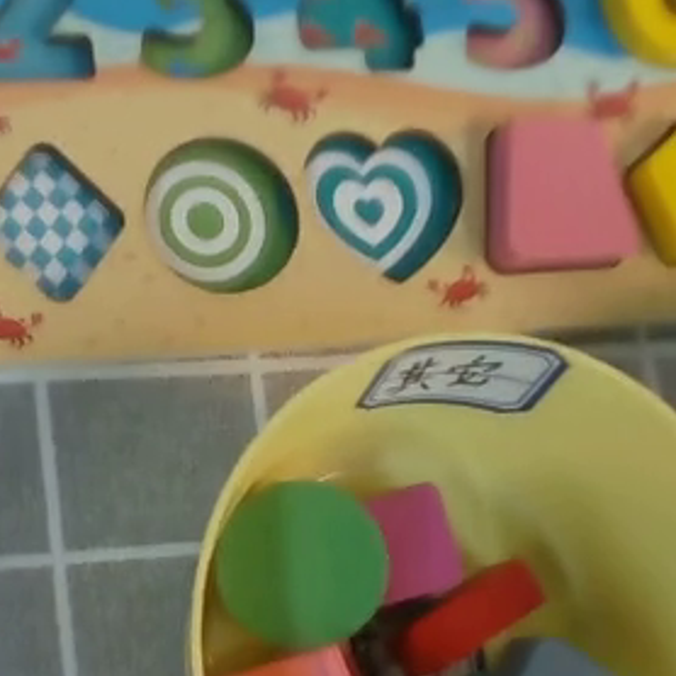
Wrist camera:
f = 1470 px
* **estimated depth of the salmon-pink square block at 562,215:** 0.329 m
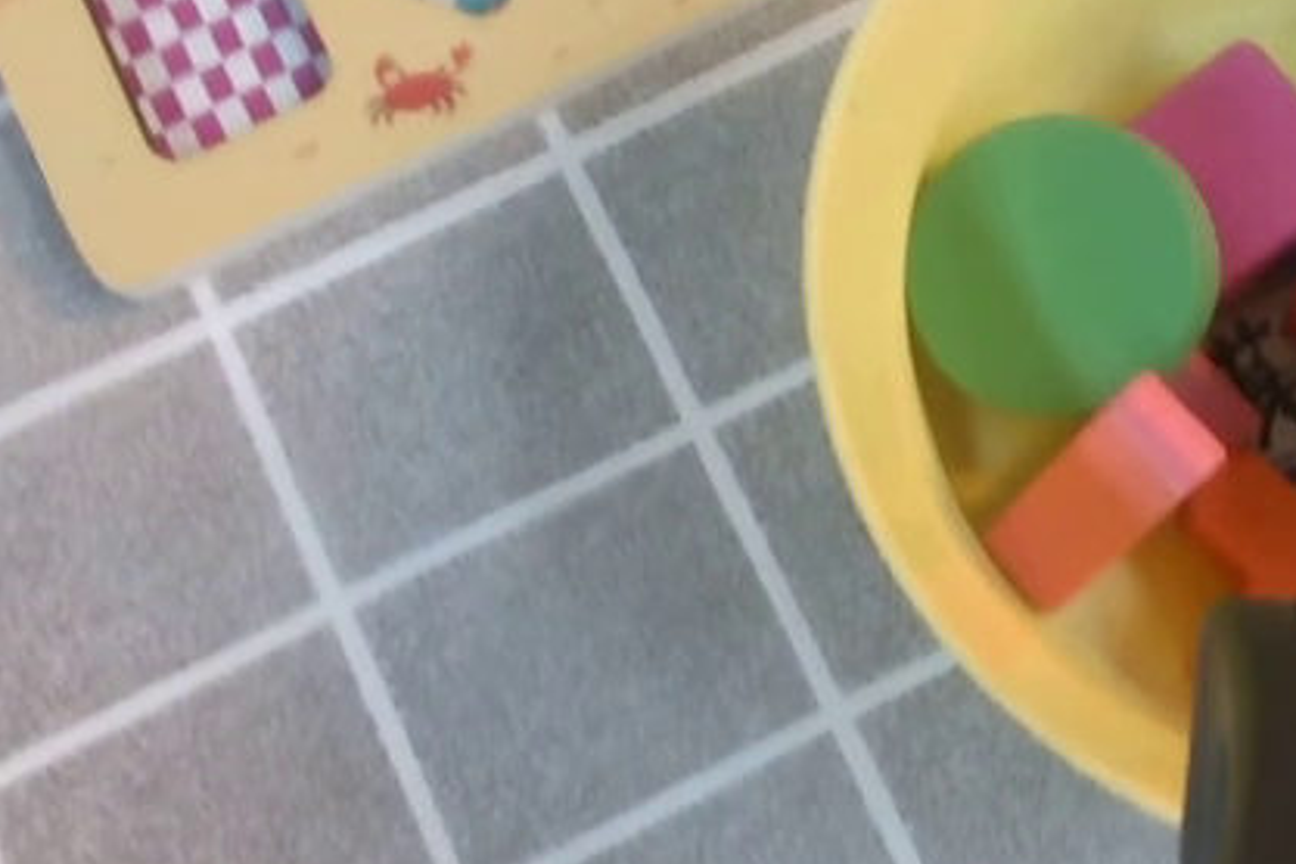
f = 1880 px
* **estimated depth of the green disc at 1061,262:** 0.200 m
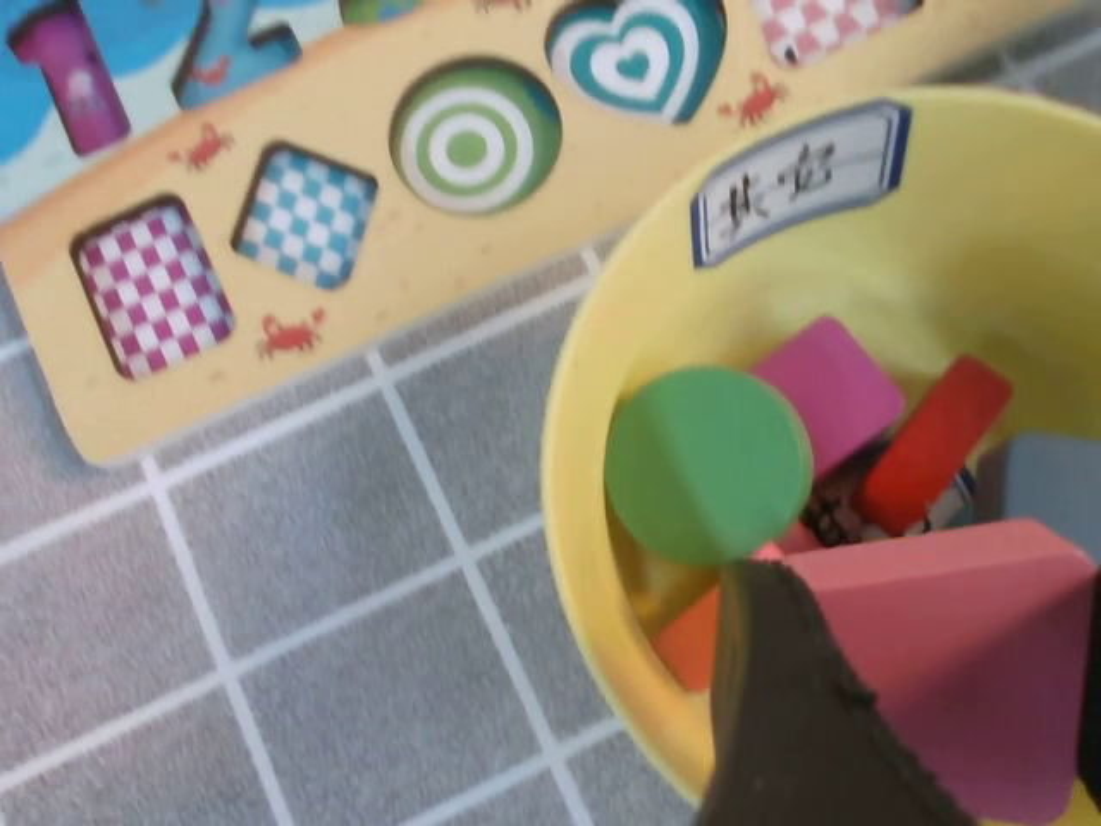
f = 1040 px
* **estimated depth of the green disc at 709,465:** 0.167 m
